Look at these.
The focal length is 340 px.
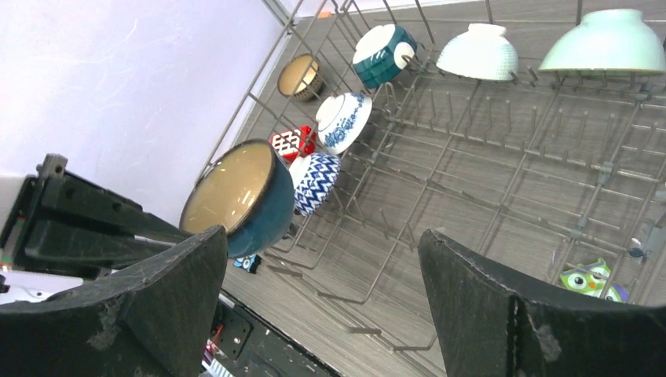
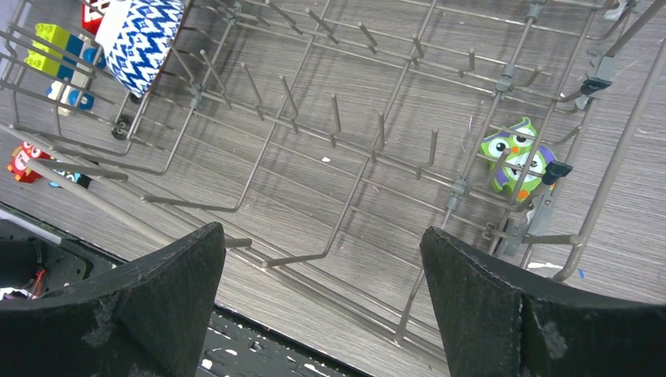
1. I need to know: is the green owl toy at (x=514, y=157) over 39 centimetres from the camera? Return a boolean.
false
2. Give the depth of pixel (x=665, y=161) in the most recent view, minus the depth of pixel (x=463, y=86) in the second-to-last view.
-28.8 centimetres
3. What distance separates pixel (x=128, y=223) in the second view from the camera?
17.7 centimetres
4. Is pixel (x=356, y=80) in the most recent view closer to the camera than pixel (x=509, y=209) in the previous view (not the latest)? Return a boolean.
true
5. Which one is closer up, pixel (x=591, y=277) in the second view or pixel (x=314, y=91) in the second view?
pixel (x=591, y=277) in the second view
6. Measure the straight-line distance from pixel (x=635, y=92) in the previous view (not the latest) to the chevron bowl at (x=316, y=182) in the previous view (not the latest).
43.6 centimetres
